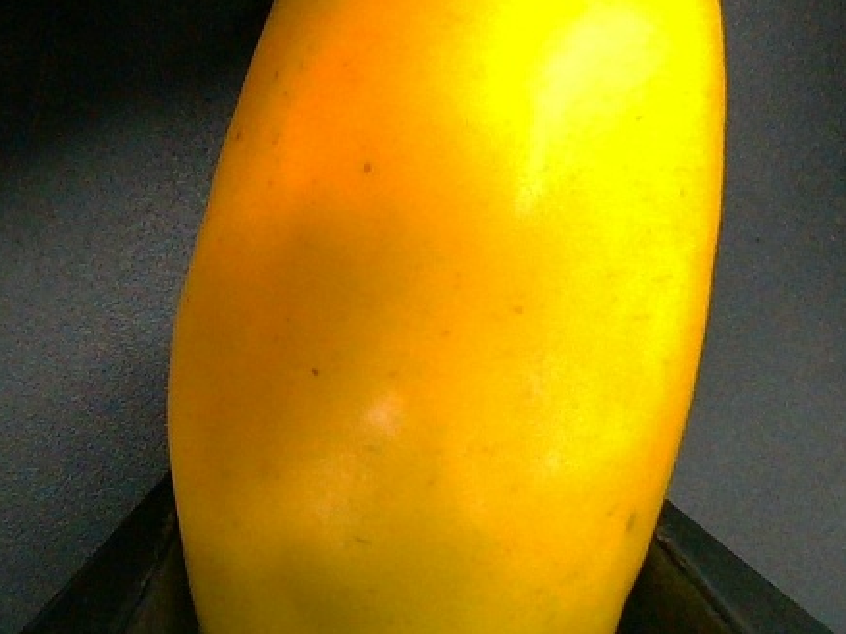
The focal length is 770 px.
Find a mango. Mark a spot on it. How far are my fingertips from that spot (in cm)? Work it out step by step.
Where the fingertips would meet: pixel (379, 484), depth ≈ 10.0 cm
Mango: pixel (444, 305), depth ≈ 6.2 cm
Forward = object depth - fingertip depth = 6.2 - 10.0 = -3.8 cm
Right of the fingertips ≈ 0.2 cm
Down from the fingertips ≈ -2.3 cm
Straight-line distance = √(forward² + right² + down²) = √((-3.8)² + 0.2² + (-2.3)²) = 4.4 cm
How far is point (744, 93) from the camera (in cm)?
12.5
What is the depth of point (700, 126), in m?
0.066
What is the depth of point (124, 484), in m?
0.122
